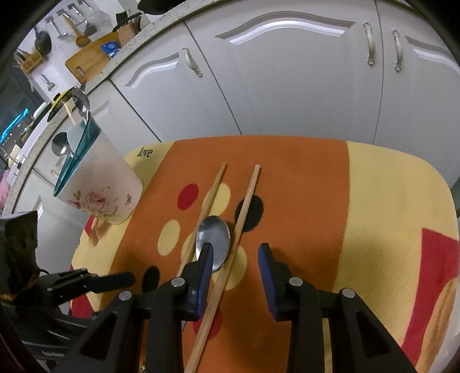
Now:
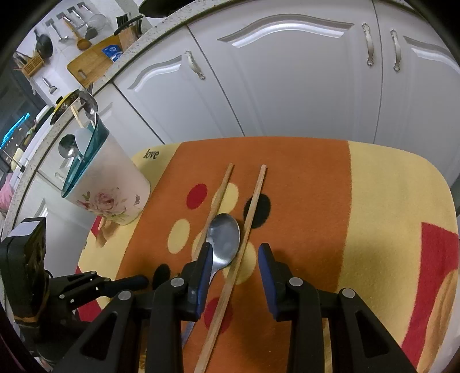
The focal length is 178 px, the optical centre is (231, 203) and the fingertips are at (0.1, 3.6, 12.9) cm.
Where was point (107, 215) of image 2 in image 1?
[99, 214]
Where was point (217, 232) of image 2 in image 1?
[207, 235]
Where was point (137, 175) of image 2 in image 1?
[130, 174]
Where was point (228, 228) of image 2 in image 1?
[218, 231]
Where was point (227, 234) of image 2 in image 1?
[217, 238]
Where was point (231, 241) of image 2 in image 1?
[221, 245]
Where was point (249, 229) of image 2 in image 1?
[241, 232]
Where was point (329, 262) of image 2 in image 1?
[325, 266]
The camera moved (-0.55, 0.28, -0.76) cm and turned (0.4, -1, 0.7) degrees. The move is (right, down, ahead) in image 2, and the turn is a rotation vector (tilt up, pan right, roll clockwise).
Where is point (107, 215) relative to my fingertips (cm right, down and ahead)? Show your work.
Match in image 1: (99, 214)
Lens distortion: too large to triangulate
Depth ~ 21.1 cm
Right of the camera ~ -17.9 cm
Down from the camera ~ 1.6 cm
From the fingertips = (right, down, depth) - fingertips = (-17.9, 1.6, 21.1) - (0.1, 3.6, 12.9) = (-18.0, -2.0, 8.2) cm
Would the fingertips close on that exact spot? no
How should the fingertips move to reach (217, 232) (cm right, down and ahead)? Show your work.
Match in image 1: (207, 235)
Lens distortion: small
Corrected for the turn = (207, 235) rotated by (-0.4, 1, -0.7) degrees = (211, 236)
Parallax in x = 211 - 217 = -6 px, too small to triangulate
Depth ~ 16.5 cm
Right of the camera = (x - centre x) * depth / focal length = (217 - 231) * 16.5 / 178 = -1.3 cm
Down from the camera = (y - centre y) * depth / focal length = (232 - 203) * 16.5 / 178 = 2.7 cm
From the fingertips = (right, down, depth) - fingertips = (-1.3, 2.7, 16.5) - (0.1, 3.6, 12.9) = (-1.4, -0.9, 3.6) cm
Would the fingertips close on that exact spot? no
